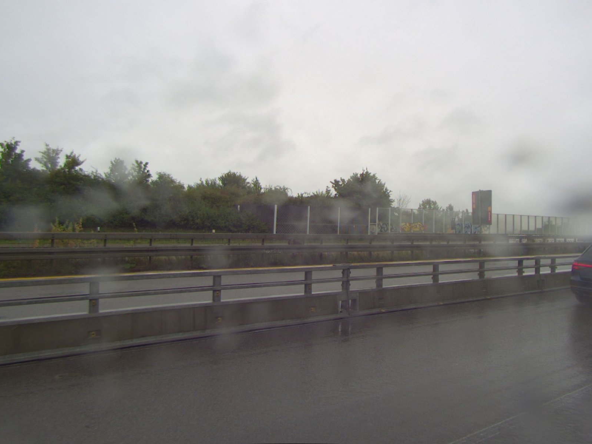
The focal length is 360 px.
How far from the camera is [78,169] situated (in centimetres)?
3555

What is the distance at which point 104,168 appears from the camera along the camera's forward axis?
115 feet

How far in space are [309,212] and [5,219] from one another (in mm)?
27804

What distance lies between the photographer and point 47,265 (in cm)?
1031

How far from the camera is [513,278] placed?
340 inches

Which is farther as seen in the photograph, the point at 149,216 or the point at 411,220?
the point at 411,220

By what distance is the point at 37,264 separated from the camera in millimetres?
10284

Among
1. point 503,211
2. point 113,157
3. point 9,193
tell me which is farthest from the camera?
point 503,211

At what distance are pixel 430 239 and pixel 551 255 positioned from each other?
41.9 ft

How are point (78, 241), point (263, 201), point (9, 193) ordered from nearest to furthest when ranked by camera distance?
point (78, 241), point (9, 193), point (263, 201)

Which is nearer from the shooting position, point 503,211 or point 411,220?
point 411,220

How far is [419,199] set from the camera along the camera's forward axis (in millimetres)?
71475

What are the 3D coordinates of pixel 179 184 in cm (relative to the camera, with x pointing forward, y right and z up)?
(3994, -1278, 391)

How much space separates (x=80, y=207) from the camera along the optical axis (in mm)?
32475

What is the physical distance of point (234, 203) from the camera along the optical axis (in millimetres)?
39908

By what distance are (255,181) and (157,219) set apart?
14.2 metres

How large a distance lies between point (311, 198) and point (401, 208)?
497 inches

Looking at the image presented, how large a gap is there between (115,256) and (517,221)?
2471 inches

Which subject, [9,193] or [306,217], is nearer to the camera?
[9,193]

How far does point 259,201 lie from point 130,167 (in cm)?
1341

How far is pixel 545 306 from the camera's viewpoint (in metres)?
6.63

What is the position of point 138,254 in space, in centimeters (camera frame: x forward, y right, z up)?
(1207, -522, -102)

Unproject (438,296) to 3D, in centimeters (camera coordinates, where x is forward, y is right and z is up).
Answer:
(726, 285, -143)
